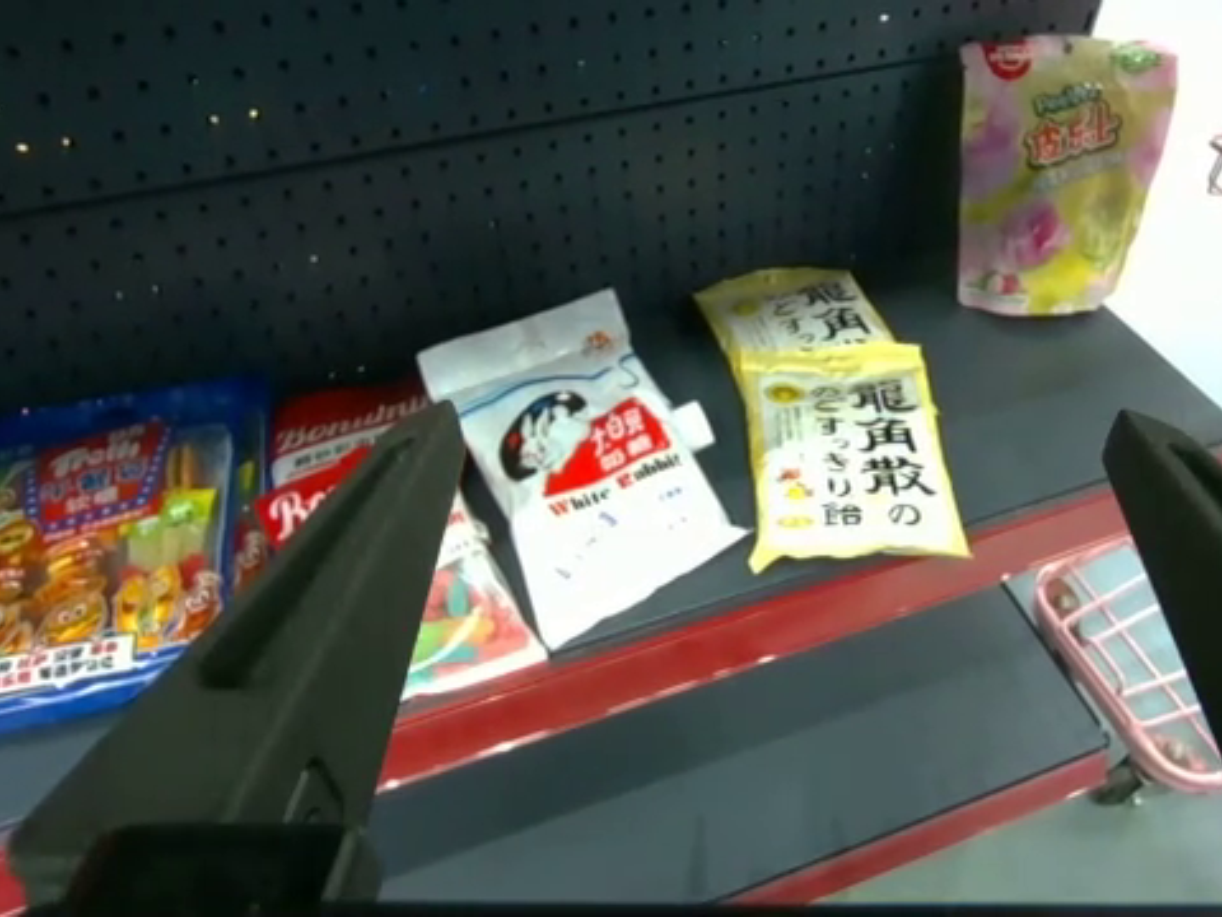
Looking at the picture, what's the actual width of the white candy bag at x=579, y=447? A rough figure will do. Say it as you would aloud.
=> twelve centimetres
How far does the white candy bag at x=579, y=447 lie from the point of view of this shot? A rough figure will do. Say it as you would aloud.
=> fifty-two centimetres
